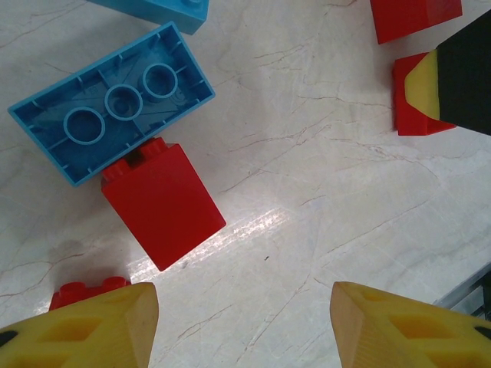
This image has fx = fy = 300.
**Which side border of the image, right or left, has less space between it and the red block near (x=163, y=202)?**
Left.

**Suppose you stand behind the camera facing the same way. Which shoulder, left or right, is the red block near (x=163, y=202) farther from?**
Right.

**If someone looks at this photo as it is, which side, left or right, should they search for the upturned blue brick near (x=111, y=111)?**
Left.

